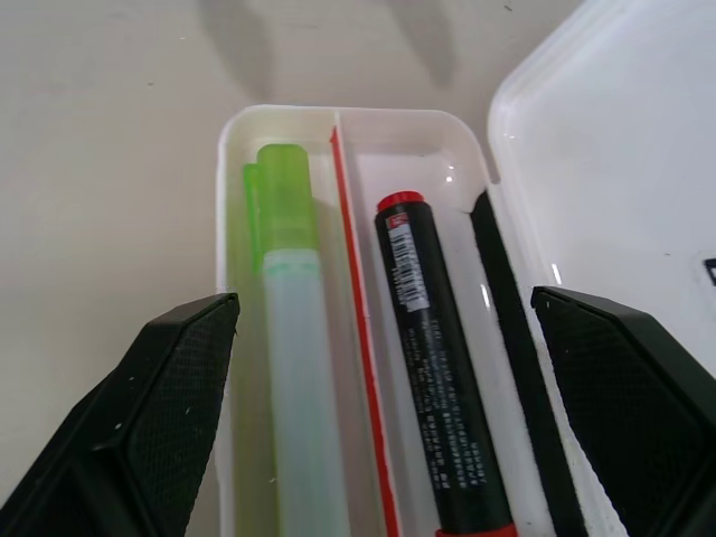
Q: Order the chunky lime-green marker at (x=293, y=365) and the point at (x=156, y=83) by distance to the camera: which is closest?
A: The chunky lime-green marker at (x=293, y=365) is in front.
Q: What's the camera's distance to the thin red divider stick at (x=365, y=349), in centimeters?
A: Close to 12.5 cm.
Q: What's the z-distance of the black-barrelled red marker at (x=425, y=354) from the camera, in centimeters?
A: Roughly 12.0 cm from the viewpoint.
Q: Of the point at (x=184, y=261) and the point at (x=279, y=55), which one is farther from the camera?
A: I think the point at (x=279, y=55).
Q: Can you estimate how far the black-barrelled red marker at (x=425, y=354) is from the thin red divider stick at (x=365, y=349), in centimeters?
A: They're about 1.7 cm apart.
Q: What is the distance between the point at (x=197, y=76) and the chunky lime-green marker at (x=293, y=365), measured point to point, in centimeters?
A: The distance is about 11.9 cm.
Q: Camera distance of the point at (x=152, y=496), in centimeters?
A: It's about 6.1 cm away.
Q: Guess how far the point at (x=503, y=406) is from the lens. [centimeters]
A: Depth: 13.5 cm.
